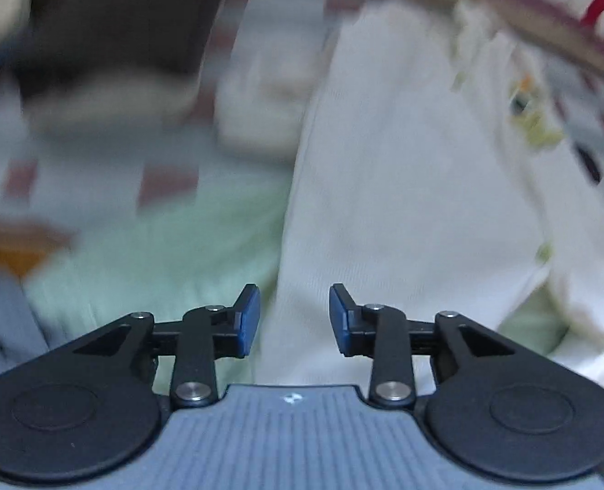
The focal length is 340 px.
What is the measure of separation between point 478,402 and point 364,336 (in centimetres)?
5.0

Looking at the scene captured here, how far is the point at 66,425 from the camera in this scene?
0.046 meters

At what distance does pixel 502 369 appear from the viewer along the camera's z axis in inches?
2.64

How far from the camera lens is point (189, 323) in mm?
97

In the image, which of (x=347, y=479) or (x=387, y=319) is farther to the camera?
(x=387, y=319)

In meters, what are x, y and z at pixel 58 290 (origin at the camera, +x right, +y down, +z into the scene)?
(-0.238, 0.047, 0.271)

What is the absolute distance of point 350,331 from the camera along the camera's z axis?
0.106 metres

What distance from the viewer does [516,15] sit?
470 millimetres

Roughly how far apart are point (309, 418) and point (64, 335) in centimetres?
30.3

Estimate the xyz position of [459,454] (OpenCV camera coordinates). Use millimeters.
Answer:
(27, 36, 46)

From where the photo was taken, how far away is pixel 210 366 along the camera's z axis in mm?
74

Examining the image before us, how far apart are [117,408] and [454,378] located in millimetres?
71

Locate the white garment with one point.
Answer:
(400, 187)

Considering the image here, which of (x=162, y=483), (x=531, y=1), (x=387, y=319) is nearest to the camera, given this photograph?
(x=162, y=483)

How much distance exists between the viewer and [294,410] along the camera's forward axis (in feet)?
0.200

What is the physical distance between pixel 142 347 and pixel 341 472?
6.2 cm

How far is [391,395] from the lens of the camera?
0.207ft

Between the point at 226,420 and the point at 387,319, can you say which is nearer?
the point at 226,420
